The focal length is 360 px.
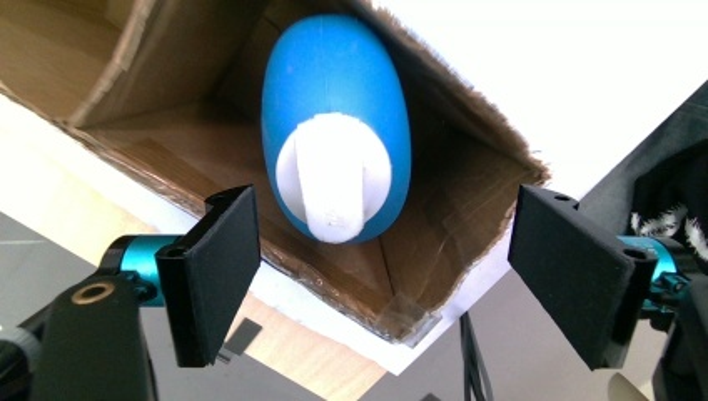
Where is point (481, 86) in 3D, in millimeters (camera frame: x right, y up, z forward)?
(101, 91, 286)

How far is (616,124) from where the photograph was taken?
0.297m

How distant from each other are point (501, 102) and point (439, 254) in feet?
0.582

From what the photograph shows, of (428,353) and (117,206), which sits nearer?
(117,206)

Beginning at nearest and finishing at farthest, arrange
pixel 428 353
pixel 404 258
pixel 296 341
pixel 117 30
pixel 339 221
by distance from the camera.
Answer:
1. pixel 339 221
2. pixel 404 258
3. pixel 117 30
4. pixel 296 341
5. pixel 428 353

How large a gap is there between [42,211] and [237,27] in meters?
0.248

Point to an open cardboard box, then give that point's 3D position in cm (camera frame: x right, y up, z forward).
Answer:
[167,92], at (-9.2, 5.3, 17.8)

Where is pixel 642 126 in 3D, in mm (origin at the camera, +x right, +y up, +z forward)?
(239, 62, 298)

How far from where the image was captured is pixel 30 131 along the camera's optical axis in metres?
0.290

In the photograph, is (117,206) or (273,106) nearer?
(273,106)

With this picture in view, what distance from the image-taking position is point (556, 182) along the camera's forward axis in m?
0.313

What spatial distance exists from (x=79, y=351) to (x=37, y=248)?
4.124 ft

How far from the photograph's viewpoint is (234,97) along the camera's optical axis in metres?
0.278

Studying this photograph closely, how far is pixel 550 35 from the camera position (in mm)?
274

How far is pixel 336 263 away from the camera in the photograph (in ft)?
0.568

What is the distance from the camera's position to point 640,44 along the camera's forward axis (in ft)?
0.907

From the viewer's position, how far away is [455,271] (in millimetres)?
152

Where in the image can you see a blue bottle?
(334, 126)

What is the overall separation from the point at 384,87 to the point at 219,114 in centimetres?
15.6
